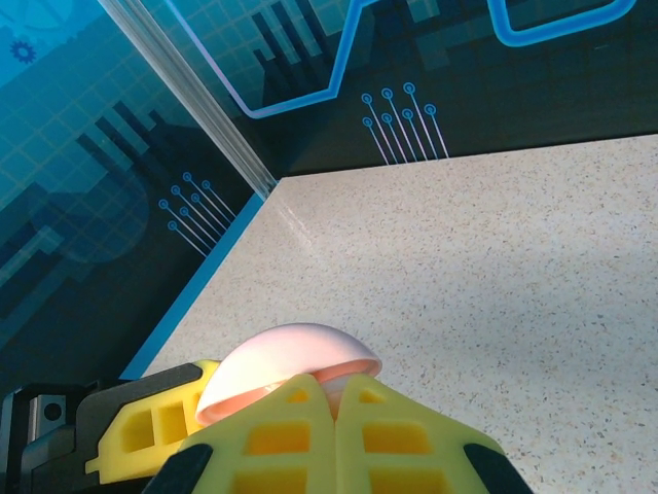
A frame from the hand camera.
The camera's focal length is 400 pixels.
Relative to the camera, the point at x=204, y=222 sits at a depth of 32.1 inches.
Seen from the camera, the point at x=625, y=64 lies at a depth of 16.7 inches.
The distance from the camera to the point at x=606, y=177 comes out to 17.9 inches.
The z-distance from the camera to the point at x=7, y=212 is 22.7 inches.
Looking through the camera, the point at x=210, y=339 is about 24.6 inches away.
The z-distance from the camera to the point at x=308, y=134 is 29.1 inches.
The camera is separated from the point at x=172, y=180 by 29.9 inches.
